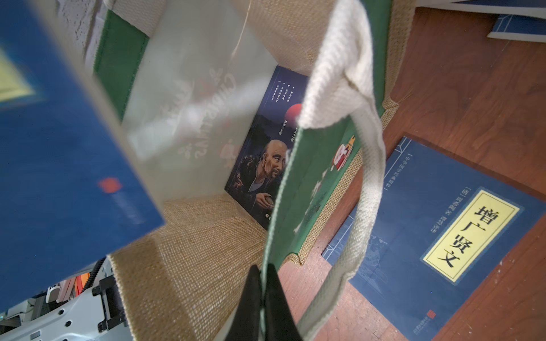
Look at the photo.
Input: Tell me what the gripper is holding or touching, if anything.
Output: The gripper's dark tips appear to be at the edge of the woven bag, by its rope handle.
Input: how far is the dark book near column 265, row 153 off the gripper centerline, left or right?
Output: Left: 5 millimetres.
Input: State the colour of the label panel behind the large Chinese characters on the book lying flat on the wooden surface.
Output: The label panel is pale yellow.
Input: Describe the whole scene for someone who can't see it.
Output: An open woven bag with green panels and a pale rope handle takes up the middle of the view, with a dark illustrated book inside it. A blue book with Chinese characters lies on a reddish-brown wooden surface to the right, and another blue cover looms blurrily at the left. The dark gripper tips show at the bottom edge.
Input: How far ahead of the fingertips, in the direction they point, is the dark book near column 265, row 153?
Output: 227 millimetres.
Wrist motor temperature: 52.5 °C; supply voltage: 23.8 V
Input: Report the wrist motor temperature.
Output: 52.5 °C
